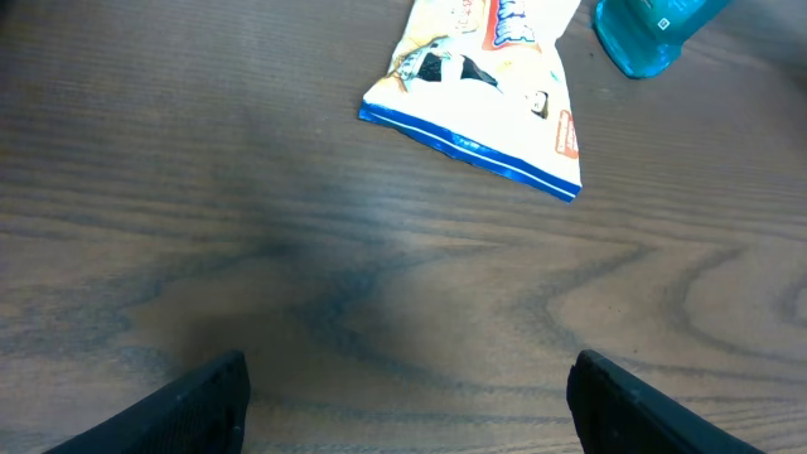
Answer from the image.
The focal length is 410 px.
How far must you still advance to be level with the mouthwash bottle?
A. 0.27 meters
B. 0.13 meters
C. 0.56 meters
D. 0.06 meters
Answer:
A. 0.27 meters
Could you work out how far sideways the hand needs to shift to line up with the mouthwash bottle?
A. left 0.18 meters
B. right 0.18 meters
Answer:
B. right 0.18 meters
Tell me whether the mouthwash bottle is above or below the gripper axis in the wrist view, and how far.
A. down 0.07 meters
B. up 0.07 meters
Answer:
B. up 0.07 meters
